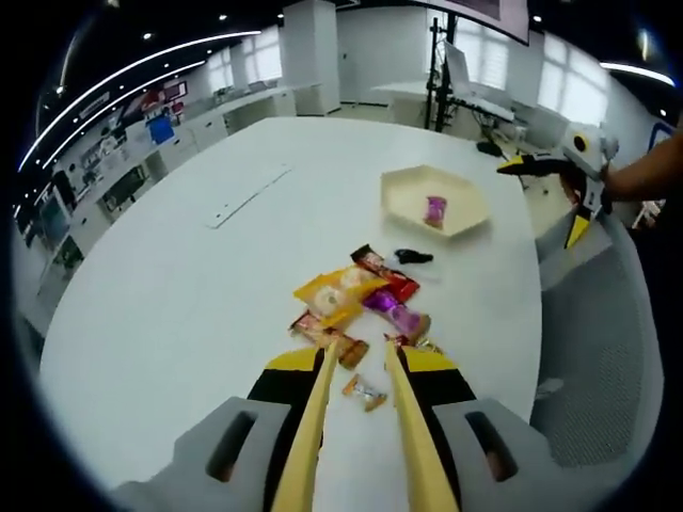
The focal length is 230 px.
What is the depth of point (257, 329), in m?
0.25
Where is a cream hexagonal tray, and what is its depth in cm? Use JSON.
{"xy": [407, 187], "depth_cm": 44.0}
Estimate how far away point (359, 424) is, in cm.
17.5
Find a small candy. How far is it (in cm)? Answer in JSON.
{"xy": [411, 324], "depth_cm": 23.1}
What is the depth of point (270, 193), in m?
0.45
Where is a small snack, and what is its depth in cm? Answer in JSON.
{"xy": [374, 399], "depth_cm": 18.7}
